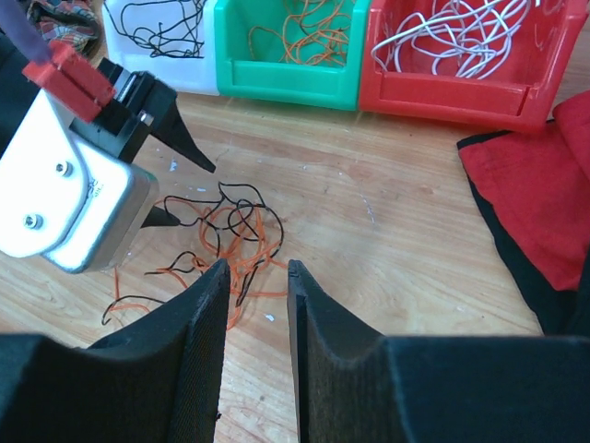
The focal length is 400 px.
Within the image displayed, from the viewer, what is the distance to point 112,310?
29.9 centimetres

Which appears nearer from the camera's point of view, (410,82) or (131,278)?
(410,82)

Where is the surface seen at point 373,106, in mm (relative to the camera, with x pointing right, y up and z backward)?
(57, 83, -289)

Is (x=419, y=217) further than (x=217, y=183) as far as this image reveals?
No

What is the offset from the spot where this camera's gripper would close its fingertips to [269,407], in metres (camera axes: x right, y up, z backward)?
(-0.003, -0.097, -0.097)

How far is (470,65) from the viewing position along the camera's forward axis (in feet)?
0.981

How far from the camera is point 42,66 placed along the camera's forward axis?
0.384 feet

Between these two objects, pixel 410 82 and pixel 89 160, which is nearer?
pixel 89 160

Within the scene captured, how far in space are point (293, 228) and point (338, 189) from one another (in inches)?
1.77

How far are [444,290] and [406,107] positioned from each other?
0.127m

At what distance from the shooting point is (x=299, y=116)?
340 mm

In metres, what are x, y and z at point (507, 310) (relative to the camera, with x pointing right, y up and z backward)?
(0.126, -0.053, -0.240)

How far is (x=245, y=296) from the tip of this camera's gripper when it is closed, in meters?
0.138

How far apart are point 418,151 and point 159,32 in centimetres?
28.4

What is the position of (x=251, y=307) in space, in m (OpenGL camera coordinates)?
(-0.031, -0.060, -0.276)

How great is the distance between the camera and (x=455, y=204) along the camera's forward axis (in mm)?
276

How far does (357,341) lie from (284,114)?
29.3cm

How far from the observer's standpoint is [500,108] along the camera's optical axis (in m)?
0.260

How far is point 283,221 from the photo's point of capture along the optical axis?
30.0 centimetres

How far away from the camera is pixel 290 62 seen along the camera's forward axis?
31.3 cm

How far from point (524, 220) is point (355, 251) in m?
0.105

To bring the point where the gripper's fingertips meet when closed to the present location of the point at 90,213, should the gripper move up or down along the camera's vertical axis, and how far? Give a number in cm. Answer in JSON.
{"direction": "up", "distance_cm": 2.1}

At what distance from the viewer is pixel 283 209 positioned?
0.997ft

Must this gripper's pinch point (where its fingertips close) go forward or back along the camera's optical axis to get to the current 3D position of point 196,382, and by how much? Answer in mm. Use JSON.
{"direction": "back", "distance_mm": 64}

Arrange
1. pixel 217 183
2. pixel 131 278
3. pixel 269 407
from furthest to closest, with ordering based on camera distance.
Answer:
pixel 217 183, pixel 131 278, pixel 269 407

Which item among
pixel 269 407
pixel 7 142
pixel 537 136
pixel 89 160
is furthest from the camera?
pixel 537 136

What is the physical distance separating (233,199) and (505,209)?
7.61 inches
